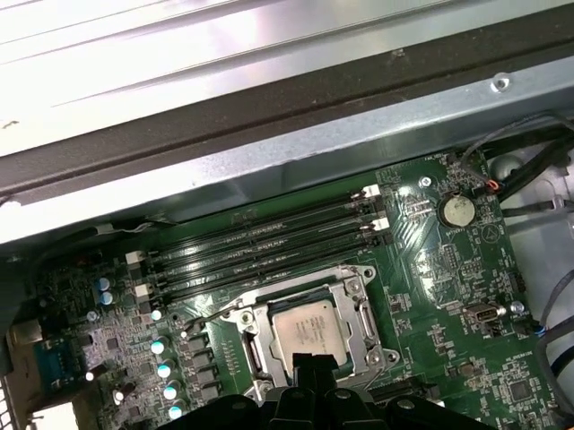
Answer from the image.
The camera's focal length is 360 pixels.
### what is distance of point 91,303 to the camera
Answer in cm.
22 centimetres.

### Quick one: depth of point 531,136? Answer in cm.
25 centimetres.

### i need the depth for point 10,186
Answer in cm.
8 centimetres.

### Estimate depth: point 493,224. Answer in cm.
23 centimetres.

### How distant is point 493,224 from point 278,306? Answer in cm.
15 centimetres.

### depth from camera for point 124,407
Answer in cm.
22 centimetres.

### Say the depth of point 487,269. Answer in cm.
23 centimetres.

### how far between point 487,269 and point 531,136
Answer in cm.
10 centimetres.

